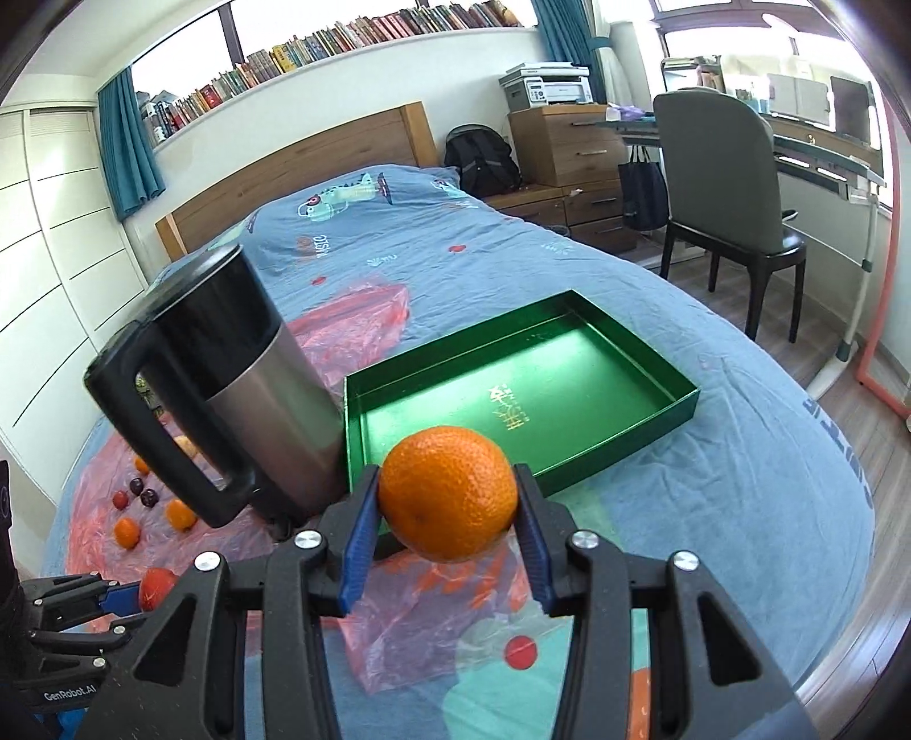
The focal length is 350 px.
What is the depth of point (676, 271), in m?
1.401
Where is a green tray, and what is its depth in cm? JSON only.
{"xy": [548, 378], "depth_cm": 34.6}
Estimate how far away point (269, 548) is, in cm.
25.9
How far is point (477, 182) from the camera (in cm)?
149.2
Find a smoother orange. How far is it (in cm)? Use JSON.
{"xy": [447, 484], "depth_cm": 9.2}
